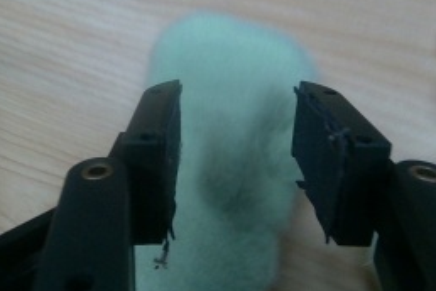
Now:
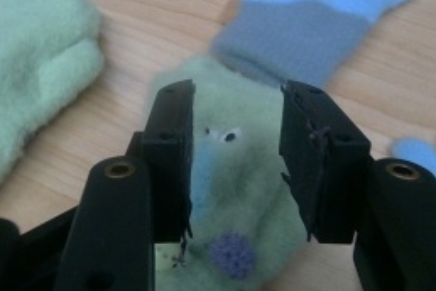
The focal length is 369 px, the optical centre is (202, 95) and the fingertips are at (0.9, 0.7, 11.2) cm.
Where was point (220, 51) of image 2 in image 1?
out of view
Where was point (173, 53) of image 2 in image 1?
[397, 99]
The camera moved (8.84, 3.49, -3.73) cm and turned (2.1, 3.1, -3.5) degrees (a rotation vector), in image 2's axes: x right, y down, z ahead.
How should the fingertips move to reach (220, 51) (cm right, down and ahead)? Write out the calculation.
Match in image 1: out of view, so can't triangulate
Estimated depth ~ 17.9 cm
Right of the camera = (x - centre x) * depth / focal length = (220 - 202) * 17.9 / 369 = 0.9 cm
Down from the camera = (y - centre y) * depth / focal length = (51 - 95) * 17.9 / 369 = -2.1 cm
From the fingertips = (right, down, depth) - fingertips = (0.9, -2.1, 17.9) - (0.9, 0.7, 11.2) = (0.0, -2.8, 6.7) cm
Between the fingers? no
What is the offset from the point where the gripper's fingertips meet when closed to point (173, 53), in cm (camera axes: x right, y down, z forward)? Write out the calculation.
Match in image 1: (397, 99)
Lens distortion: small
With the camera's turn undone = (397, 99) rotated by (-2.1, -3.1, 3.5) degrees = (371, 123)
Parallax in x = 371 - 173 = 198 px
Pixels from centre = 371 - 202 = 169 px
Depth = (focal length * move right - pixels from centre * move ahead) / parallax = (369 * 8.84 - 169 * (-3.73)) / 198 = (3261.96 - (-630.37)) / 198 = 3892.33 / 198 = 19.7 cm
Right of the camera = (x - centre x) * depth / focal length = (173 - 202) * 19.7 / 369 = -1.5 cm
Down from the camera = (y - centre y) * depth / focal length = (53 - 95) * 19.7 / 369 = -2.2 cm
From the fingertips = (right, down, depth) - fingertips = (-1.5, -2.2, 19.7) - (0.9, 0.7, 11.2) = (-2.4, -2.9, 8.5) cm
Between the fingers? no
